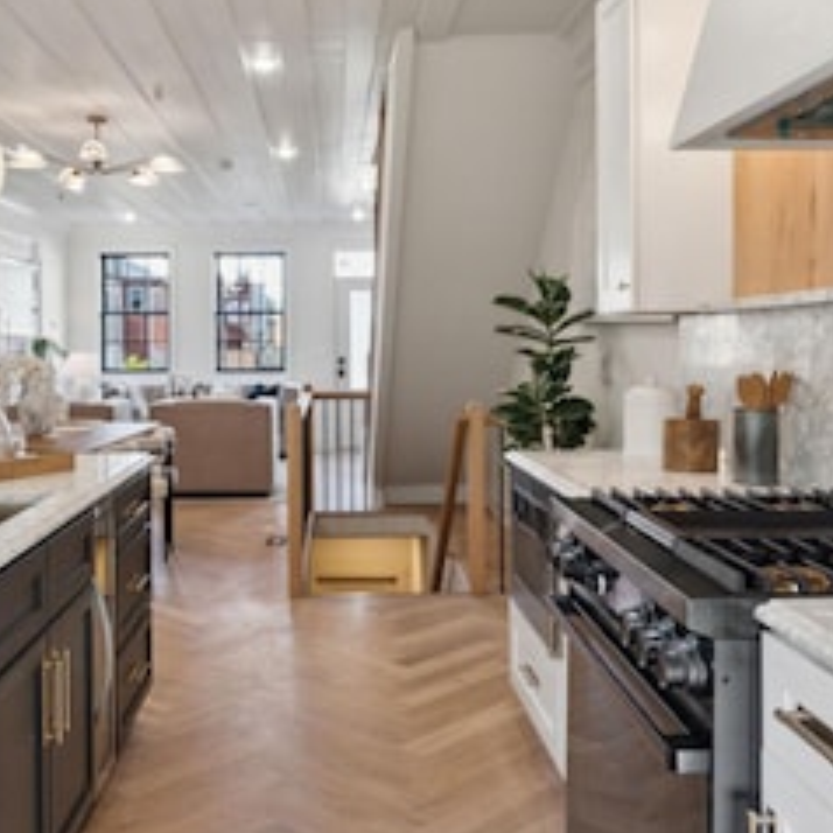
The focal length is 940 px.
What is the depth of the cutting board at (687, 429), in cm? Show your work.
Opposite edges: (691, 384), (691, 474)
True span ≈ 26.7 cm
Span in pixels = 474 - 384 = 90 px
Distance from the camera = focal length * true span / span in pixels = 940 * 26.7 / 90 = 278.9 cm
